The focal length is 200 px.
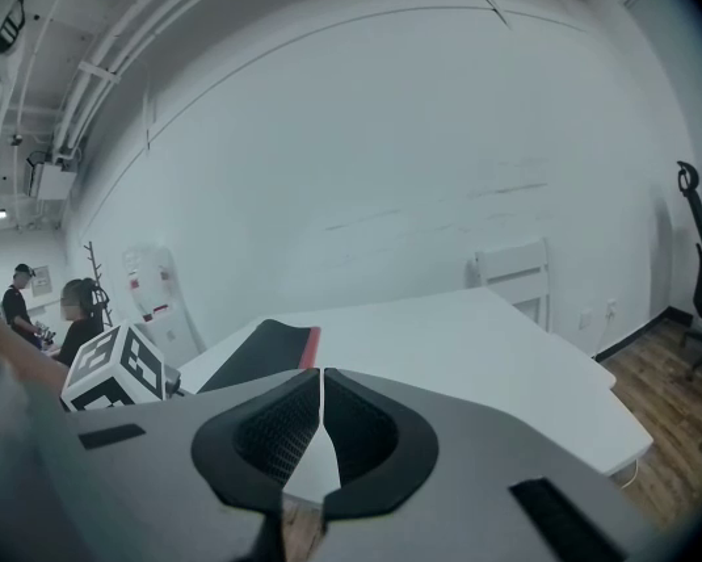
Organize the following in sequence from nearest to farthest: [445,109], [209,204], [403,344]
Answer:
[403,344] → [445,109] → [209,204]

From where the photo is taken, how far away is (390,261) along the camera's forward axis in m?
0.810

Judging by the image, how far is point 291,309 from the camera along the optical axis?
0.929 metres

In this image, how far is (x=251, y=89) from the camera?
2.295 feet

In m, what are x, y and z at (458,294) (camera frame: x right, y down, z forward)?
(0.346, 0.046, 0.608)

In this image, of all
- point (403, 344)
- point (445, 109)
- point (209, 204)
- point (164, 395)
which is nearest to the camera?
point (164, 395)

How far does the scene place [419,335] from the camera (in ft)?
1.454

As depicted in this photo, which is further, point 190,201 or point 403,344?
point 190,201

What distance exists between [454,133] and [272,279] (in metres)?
1.032

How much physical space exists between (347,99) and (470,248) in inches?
32.37

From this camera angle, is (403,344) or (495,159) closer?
(403,344)

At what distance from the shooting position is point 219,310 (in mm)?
1015

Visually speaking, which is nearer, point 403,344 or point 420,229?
point 403,344

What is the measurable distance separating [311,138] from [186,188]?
0.820m

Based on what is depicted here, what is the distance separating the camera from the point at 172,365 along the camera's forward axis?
910 millimetres

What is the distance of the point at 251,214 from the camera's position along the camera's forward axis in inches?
33.64

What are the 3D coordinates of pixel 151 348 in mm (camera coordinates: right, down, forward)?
(-204, 75, 144)

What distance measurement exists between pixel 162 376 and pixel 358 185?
0.819 m

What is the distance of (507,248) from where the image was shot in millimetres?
672

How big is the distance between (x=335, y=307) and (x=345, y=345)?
16.62 inches

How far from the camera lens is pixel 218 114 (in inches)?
29.58

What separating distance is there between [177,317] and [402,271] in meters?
1.375

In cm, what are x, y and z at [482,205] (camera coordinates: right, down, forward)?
(53.1, -29.3, 70.0)
